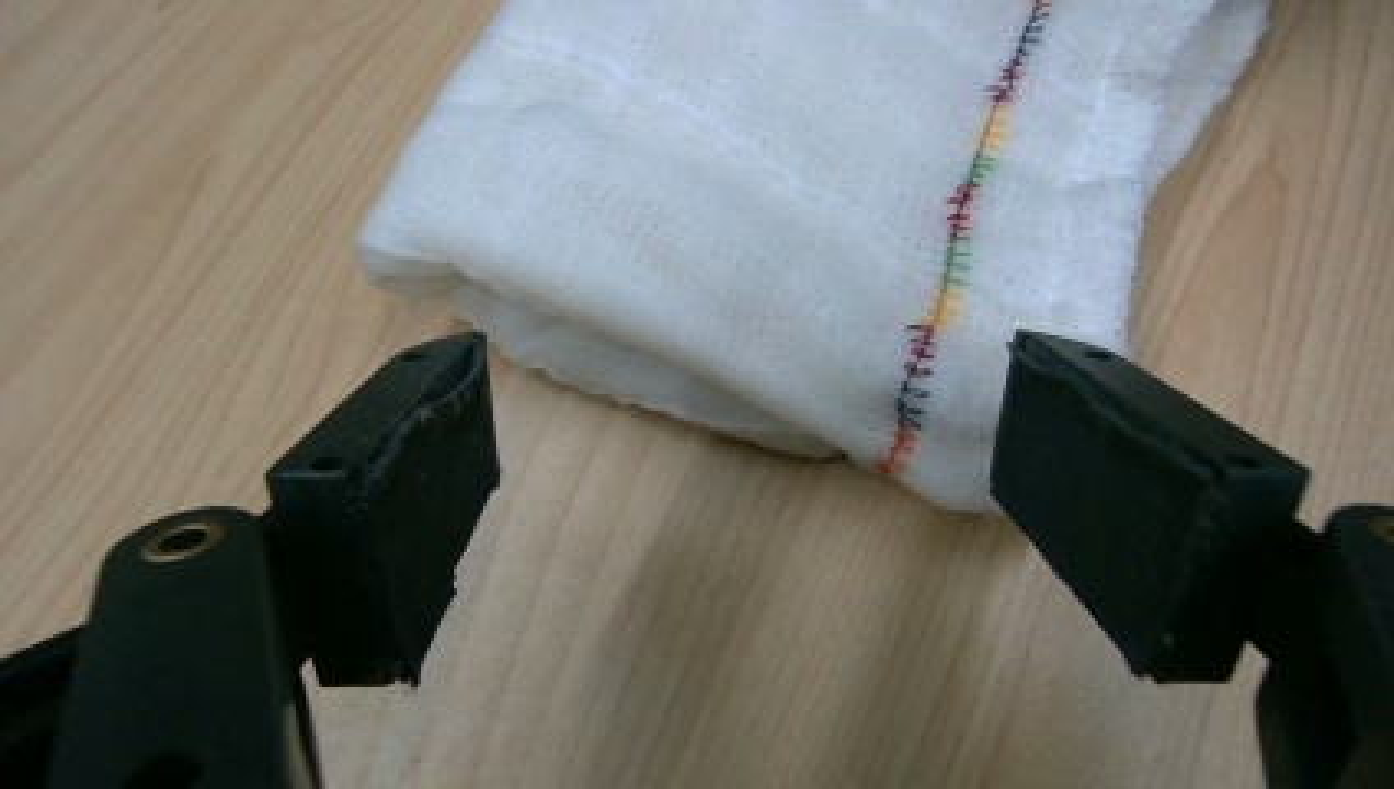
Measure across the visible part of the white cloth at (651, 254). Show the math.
Actual span ~ 13.5 cm
Edges: (363, 254), (1132, 254)
Span in the image = 1132 - 363 = 769 px
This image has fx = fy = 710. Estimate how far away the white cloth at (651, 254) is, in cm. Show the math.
Depth = focal length * actual span / span in the image = 710 * 13.5 / 769 = 12.5 cm
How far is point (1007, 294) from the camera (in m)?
0.116
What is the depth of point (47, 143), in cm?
20.0
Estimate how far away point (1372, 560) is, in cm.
6.1
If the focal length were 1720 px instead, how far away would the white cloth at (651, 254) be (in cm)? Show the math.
Depth = focal length * actual span / span in the image = 1720 * 13.5 / 769 = 30.2 cm
